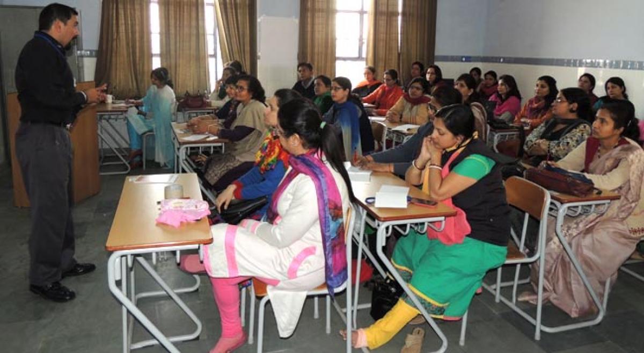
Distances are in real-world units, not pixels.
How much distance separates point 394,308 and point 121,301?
1.24 meters

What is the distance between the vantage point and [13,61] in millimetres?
5816

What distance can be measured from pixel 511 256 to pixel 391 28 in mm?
6314

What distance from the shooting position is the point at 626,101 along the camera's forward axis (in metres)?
3.22

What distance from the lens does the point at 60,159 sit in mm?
2973

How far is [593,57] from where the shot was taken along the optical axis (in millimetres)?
6453

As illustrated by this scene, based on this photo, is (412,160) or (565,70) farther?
(565,70)

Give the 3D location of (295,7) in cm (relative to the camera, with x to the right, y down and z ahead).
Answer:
(-39, -255, 795)

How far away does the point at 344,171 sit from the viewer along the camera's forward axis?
221cm

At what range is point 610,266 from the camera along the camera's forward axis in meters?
2.98

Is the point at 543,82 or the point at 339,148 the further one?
the point at 543,82

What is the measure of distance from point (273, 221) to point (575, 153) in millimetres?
2214

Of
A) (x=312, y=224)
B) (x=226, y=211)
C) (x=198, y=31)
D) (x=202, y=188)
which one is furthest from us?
(x=198, y=31)

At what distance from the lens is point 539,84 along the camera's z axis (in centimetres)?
633

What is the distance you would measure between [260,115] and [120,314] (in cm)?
196

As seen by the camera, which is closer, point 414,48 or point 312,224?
point 312,224

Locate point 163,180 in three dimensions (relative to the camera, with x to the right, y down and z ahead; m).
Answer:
(-0.82, 0.02, 2.72)

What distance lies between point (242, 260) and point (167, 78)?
4.56 m

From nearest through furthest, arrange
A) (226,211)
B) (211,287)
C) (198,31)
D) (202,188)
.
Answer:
(226,211) < (211,287) < (202,188) < (198,31)

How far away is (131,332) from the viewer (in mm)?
2736

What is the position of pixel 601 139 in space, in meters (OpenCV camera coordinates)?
(1.68, -0.22, 3.16)

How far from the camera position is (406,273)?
2834 mm

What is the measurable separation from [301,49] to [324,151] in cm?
609
